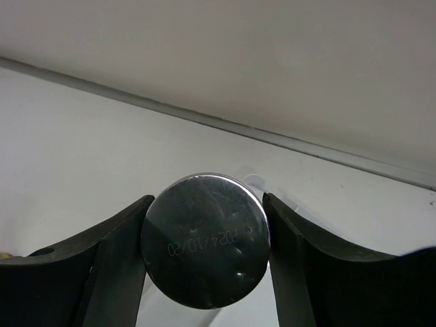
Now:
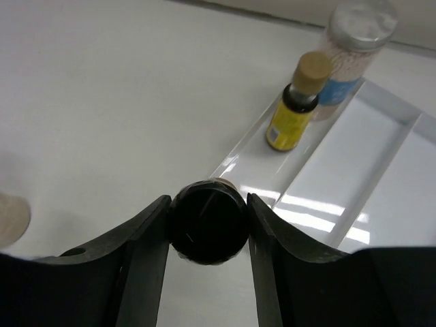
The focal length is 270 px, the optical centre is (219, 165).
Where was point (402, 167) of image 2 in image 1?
hidden
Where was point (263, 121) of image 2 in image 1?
hidden
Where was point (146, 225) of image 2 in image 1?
on the gripper
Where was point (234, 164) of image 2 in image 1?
hidden
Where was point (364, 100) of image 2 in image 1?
hidden
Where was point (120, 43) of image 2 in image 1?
[70, 146]
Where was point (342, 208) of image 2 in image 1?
out of view
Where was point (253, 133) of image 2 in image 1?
hidden
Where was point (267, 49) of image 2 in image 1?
[210, 158]
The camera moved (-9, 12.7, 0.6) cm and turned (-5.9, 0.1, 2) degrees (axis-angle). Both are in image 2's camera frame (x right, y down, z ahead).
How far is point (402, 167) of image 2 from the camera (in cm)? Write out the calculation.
Same point in image 1: hidden, so can't triangulate
Estimated depth ~ 34.8 cm
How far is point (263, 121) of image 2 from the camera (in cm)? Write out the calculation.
Same point in image 1: hidden, so can't triangulate
Estimated depth ~ 37.6 cm
